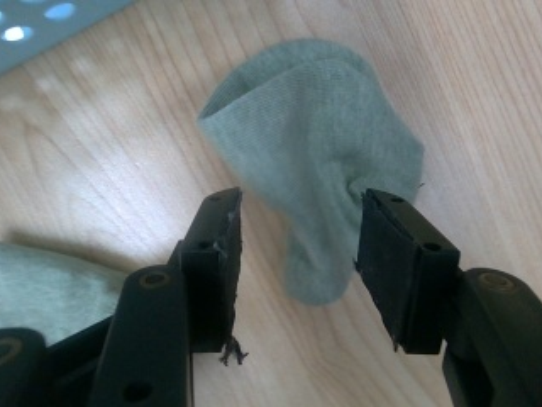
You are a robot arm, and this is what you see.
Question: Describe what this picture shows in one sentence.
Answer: A black two-fingered gripper is open over a grey-green sock on a light wooden surface, with more similar fabric at the left edge and part of a blue-grey object with holes in the top-left corner.

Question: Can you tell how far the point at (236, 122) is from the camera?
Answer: 4.8 in.

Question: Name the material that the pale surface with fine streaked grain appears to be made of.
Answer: Light wood

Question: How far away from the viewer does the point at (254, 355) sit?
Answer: 6.3 in.

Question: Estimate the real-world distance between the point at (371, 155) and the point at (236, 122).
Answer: 2.1 in.

